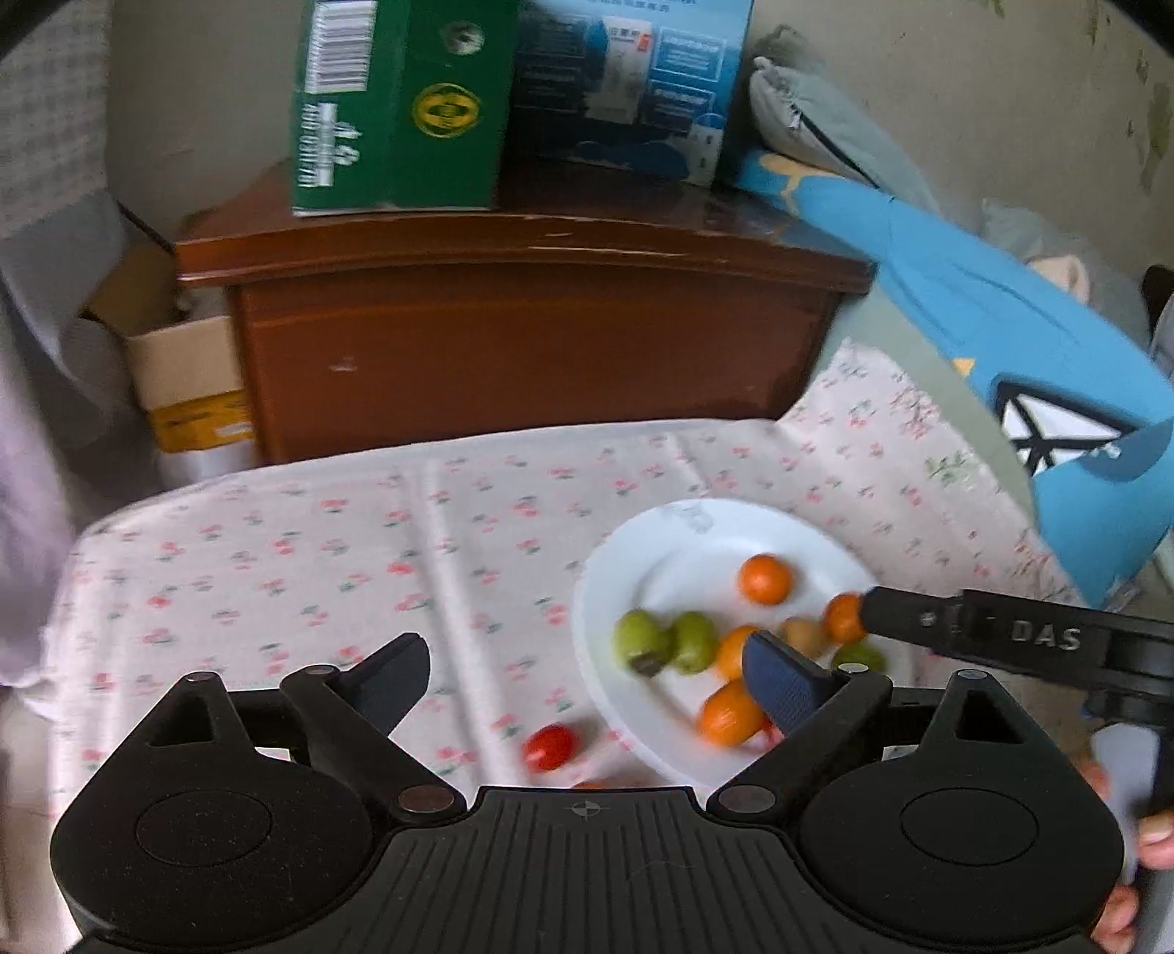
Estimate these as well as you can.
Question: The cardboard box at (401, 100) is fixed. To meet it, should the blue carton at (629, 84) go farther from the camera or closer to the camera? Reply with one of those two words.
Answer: closer

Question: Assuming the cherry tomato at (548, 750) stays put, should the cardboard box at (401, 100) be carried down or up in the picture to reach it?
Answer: down

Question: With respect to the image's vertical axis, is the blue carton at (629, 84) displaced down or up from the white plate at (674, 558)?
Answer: up

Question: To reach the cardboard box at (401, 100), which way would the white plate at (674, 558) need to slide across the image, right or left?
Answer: left

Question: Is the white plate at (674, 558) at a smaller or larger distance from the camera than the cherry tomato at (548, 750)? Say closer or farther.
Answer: farther

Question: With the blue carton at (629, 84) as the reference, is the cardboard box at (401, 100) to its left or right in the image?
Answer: left

